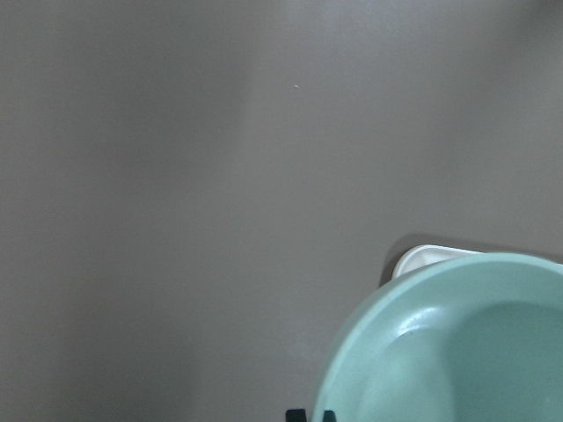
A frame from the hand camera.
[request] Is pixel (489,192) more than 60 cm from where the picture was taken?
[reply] no
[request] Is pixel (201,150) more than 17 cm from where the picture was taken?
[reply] yes
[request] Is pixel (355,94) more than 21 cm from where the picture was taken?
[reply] yes
